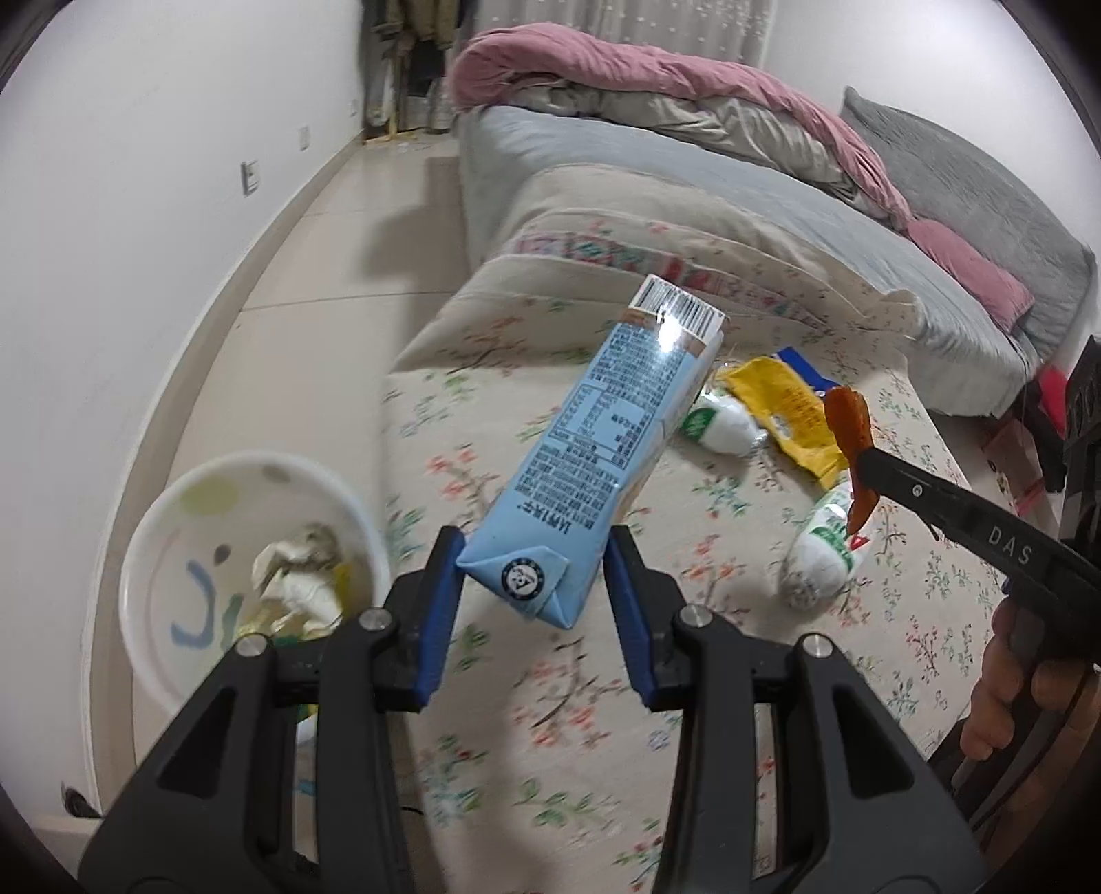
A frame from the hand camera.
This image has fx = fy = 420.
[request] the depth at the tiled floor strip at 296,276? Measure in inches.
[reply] 36.1 in
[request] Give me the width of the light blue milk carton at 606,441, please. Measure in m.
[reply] 0.030 m
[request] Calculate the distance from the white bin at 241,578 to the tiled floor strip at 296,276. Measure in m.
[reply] 0.897 m
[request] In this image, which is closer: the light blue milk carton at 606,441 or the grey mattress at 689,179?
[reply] the light blue milk carton
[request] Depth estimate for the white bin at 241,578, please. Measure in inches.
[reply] 11.4 in
